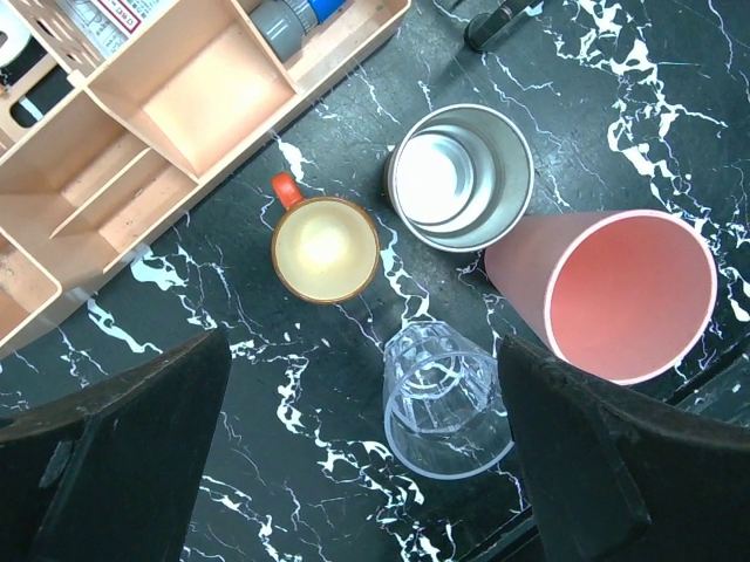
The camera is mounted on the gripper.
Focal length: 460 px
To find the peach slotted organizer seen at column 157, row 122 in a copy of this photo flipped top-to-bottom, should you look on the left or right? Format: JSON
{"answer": "left"}

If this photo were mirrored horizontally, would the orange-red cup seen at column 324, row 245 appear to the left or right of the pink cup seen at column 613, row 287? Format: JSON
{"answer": "right"}

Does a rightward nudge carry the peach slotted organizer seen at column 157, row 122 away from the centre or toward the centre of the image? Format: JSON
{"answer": "toward the centre"}

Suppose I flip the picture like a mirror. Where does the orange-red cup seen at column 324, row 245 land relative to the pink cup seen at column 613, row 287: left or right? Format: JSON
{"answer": "right"}

